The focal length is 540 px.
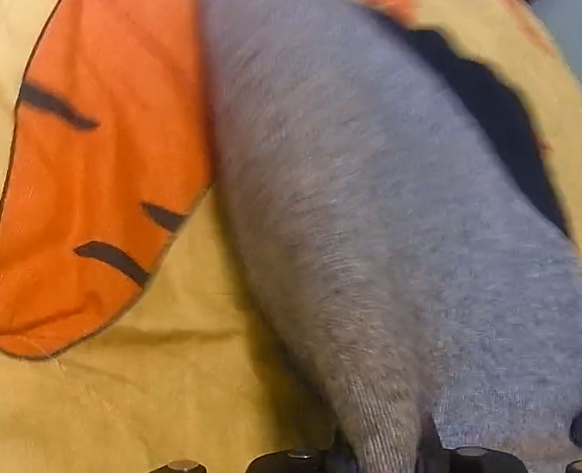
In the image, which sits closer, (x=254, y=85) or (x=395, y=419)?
(x=395, y=419)

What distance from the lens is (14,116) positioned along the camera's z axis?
0.156 meters

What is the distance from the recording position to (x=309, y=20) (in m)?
0.214

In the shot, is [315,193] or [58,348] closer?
[58,348]

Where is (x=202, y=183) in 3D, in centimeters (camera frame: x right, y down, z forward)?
(-3.2, -1.9, 19.0)

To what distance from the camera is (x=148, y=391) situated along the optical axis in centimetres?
14.4

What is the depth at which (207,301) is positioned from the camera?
0.169m

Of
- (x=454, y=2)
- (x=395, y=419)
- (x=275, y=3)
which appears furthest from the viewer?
(x=454, y=2)

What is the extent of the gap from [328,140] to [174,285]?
0.068m

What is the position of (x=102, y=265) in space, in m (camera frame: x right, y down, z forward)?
(-0.056, 0.007, 0.153)

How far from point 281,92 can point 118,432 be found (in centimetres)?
12.3

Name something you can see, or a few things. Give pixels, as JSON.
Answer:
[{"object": "grey sock", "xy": [378, 222]}]

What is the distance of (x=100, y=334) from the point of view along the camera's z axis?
0.144m

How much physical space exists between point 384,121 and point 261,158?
0.055 m

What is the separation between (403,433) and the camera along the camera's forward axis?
0.395 ft

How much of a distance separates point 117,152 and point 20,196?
0.039m

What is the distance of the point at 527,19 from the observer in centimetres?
78.2

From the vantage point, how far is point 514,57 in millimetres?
583
